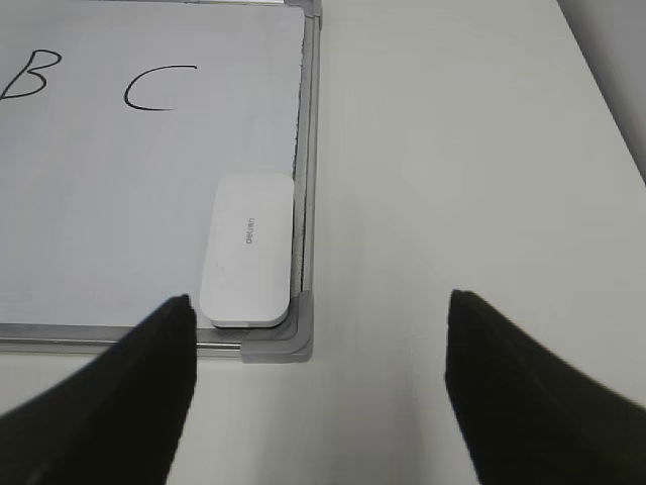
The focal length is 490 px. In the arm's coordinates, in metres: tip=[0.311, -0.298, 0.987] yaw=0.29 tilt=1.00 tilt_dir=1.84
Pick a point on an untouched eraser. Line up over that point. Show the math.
Untouched eraser: at (247, 262)
Going straight down, the gripper lands at: (300, 459)
Offset right in the image ≈ -0.038 m
Offset up in the image ≈ 0.121 m
Image right, in the arm's axes = (cos(yaw), sin(yaw)) = (cos(0.29), sin(0.29)) = (0.958, 0.286)
Image up, in the arm's axes = (-sin(yaw), cos(yaw)) = (-0.286, 0.958)
Move = offset right * image right + offset up * image up = -0.038 * (0.958, 0.286) + 0.121 * (-0.286, 0.958) = (-0.071, 0.105) m
Goal = tip + move = (0.311, -0.298) + (-0.071, 0.105) = (0.240, -0.193) m
Distance to move = sqrt((-0.071)^2 + 0.105^2) = 0.127 m
Already lined up (within 0.02 m)? 0.127 >= 0.02, so no
